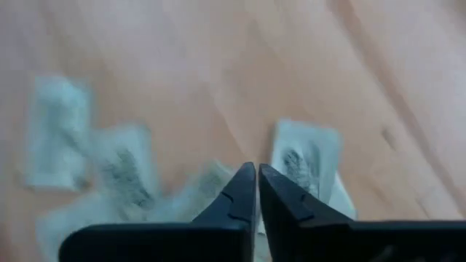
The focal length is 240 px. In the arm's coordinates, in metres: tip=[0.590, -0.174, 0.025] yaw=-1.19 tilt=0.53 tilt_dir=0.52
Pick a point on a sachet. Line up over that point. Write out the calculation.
Sachet: pixel (306, 164)
Spot straight below the gripper: (260, 171)
Offset right in the image ≈ 0.025 m
Offset up in the image ≈ 0.004 m
Image right, in the arm's axes = (cos(yaw), sin(yaw)) = (cos(-1.19), sin(-1.19)) = (0.372, -0.928)
Image up, in the arm's axes = (-sin(yaw), cos(yaw)) = (0.928, 0.372)
Move = offset right · image right + offset up · image up = 0.025 · (0.372, -0.928) + 0.004 · (0.928, 0.372) = (0.013, -0.022) m
New position = tip + move = (0.590, -0.174) + (0.013, -0.022) = (0.603, -0.196) m
Distance to move = √(0.013² + (-0.022)²) = 0.026 m
Already lined up (within 0.02 m)? 0.026 ≥ 0.02, so no
